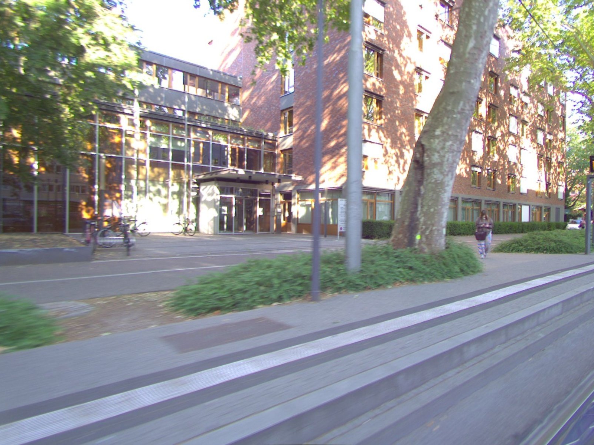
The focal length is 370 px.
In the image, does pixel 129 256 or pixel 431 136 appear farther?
pixel 129 256

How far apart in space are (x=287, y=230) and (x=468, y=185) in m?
16.5

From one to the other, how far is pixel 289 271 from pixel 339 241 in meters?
13.0

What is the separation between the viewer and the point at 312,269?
20.4 feet

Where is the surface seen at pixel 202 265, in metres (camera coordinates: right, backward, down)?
(-2.57, -10.10, 1.13)

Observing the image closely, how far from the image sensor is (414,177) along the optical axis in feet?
26.8

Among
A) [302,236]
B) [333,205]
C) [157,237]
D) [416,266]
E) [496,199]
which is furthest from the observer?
[496,199]

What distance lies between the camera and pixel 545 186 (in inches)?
1730

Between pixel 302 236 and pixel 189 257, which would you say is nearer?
pixel 189 257

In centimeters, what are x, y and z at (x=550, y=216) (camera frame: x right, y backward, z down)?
(3219, -4576, -73)

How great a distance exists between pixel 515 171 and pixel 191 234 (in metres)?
34.3

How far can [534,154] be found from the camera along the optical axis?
135 ft

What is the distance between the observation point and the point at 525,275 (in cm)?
738

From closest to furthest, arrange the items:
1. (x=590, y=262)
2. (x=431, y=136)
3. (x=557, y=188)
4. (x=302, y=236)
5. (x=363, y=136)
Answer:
1. (x=363, y=136)
2. (x=431, y=136)
3. (x=590, y=262)
4. (x=302, y=236)
5. (x=557, y=188)

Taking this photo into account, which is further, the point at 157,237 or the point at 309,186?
the point at 309,186

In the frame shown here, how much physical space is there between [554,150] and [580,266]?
4620cm

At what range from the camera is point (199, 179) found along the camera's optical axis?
80.5 ft

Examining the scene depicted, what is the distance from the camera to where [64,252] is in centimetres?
1014

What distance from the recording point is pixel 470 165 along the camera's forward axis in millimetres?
31966

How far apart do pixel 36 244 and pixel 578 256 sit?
1636cm

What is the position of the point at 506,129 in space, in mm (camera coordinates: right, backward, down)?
(21117, -36460, -8993)

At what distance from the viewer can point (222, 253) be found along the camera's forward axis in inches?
507

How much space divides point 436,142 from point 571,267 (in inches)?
175
